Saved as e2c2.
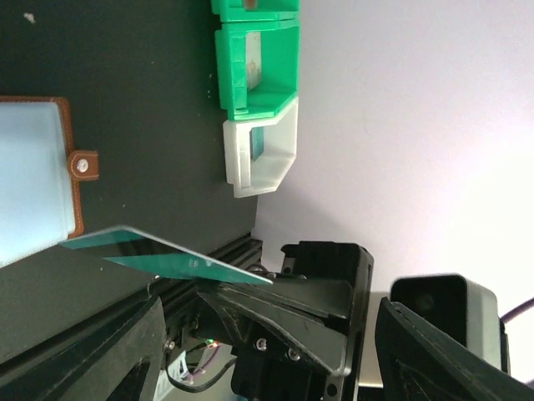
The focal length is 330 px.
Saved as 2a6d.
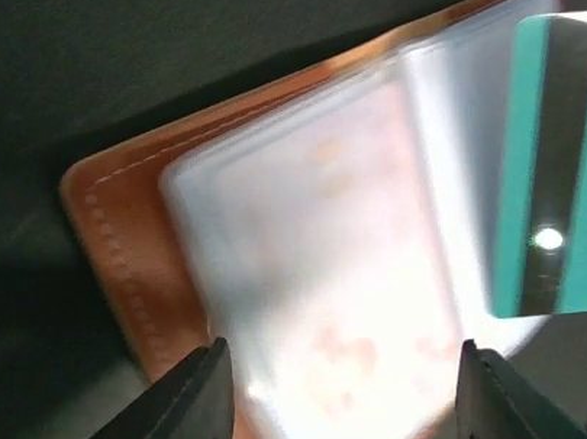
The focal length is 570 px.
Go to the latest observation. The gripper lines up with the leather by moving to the left.
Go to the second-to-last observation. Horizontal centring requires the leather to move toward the right.
